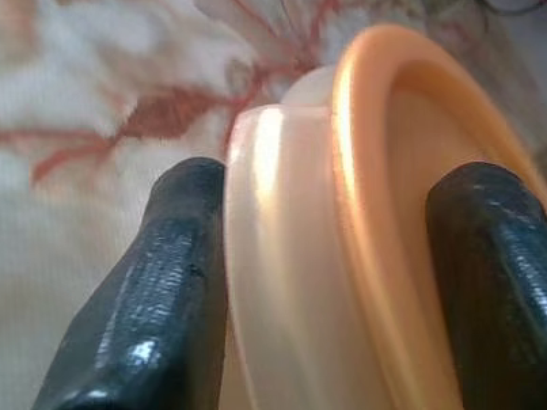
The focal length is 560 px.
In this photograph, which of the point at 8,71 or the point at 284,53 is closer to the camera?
the point at 8,71

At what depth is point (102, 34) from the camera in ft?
0.499

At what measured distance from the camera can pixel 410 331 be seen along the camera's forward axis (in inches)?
2.95

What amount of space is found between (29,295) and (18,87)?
0.049m

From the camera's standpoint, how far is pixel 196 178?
0.098 m

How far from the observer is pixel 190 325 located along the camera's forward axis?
0.064m

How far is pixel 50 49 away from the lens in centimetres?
13.7

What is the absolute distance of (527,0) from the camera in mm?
708

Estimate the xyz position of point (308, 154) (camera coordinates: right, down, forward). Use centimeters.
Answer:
(0.6, -0.8, 8.8)

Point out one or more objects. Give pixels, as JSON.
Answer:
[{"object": "bowl", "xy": [398, 196]}]

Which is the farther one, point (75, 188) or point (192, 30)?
point (192, 30)

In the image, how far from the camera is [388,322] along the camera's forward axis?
7.3cm

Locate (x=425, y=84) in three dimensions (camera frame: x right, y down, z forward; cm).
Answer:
(3.7, -2.9, 13.0)

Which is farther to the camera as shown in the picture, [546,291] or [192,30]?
[192,30]

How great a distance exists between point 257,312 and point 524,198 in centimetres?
4.4

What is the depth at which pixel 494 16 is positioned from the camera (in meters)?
0.654
